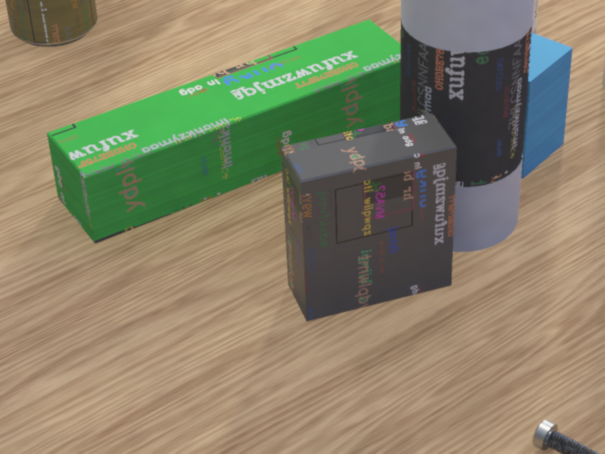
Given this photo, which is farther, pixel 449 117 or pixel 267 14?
pixel 267 14

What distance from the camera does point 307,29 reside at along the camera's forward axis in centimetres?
89.8

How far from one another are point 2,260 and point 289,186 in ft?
0.539

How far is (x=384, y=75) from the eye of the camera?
78.9 centimetres

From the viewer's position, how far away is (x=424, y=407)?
65.0cm

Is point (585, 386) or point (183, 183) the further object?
point (183, 183)

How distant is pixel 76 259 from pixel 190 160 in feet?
0.248

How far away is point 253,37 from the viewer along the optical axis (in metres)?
0.894

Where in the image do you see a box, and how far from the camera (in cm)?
(221, 129), 74.9 cm

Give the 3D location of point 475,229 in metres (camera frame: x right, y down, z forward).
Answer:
(0.084, 0.001, 0.723)

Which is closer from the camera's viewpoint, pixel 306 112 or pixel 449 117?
pixel 449 117

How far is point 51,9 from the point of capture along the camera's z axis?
0.873 metres

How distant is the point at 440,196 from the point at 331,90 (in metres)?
0.125

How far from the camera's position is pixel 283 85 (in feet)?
2.542

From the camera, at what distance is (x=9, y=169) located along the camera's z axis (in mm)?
797

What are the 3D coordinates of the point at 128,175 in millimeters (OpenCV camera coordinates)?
(-86, -25, 733)

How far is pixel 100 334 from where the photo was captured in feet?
2.277

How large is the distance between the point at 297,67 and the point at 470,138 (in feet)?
0.442
